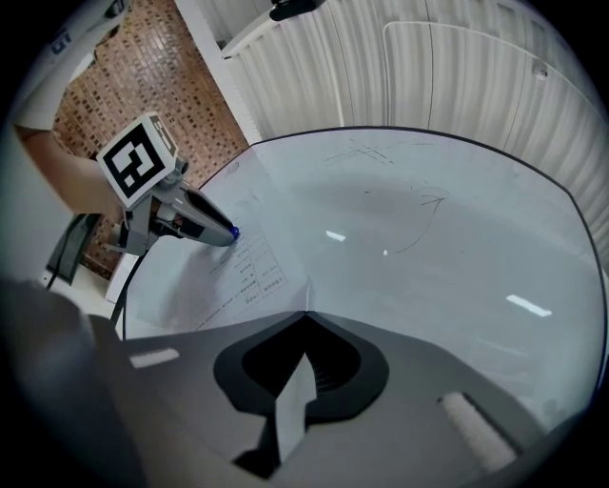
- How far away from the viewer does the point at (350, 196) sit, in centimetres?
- roughly 17.6 cm
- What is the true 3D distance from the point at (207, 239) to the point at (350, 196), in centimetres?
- roughly 19.6 cm
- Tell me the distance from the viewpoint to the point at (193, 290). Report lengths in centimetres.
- roughly 17.3 cm
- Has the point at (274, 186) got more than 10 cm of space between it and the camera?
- yep
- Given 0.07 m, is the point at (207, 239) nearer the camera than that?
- nope
